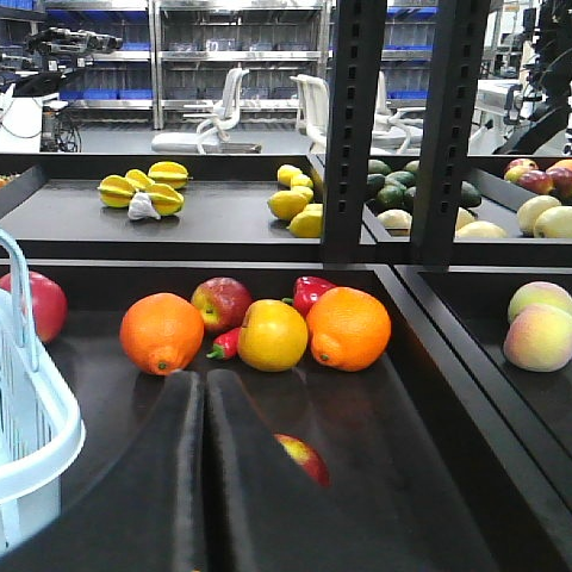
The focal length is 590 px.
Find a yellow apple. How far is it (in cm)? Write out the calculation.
Position in the image: (272, 335)
Opposite edges: (262, 371), (285, 303)
Size in pixels = √((285 − 262)² + (371 − 303)²) = 72 px
True size ≈ 7.9 cm
Distance from the camera = focal length × true size ÷ size in pixels = 590 × 7.9 ÷ 72 = 64.7 cm
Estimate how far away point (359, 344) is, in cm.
63.3
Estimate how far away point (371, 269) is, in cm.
78.0
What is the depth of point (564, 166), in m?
1.341
